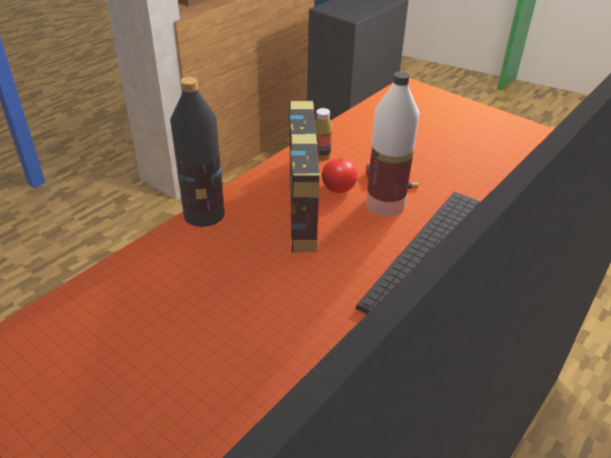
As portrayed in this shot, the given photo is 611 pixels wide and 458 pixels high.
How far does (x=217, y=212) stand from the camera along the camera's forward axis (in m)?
1.275

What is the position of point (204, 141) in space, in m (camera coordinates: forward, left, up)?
(1.154, 0.192, 0.166)

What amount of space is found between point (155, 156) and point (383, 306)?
8.145 feet

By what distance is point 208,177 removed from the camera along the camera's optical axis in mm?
1208

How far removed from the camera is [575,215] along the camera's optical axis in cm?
79.7

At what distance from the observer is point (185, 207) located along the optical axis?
49.65 inches

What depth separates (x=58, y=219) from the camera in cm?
269.0

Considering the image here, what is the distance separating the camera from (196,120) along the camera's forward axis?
113.0 cm

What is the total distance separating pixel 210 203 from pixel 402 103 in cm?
43.4

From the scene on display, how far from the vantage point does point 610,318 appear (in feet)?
7.495

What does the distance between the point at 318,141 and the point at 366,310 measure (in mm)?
514

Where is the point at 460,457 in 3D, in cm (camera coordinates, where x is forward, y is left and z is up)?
(90.5, -23.3, -34.3)

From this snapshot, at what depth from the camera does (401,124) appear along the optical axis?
1173 mm

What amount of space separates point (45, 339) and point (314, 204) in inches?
20.64

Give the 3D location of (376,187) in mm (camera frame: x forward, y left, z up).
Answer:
(1281, -151, 88)

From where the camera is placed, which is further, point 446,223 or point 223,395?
point 446,223

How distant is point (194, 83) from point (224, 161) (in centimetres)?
183.2

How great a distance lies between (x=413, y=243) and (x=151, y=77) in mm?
1615

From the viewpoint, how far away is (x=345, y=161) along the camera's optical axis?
1350 mm
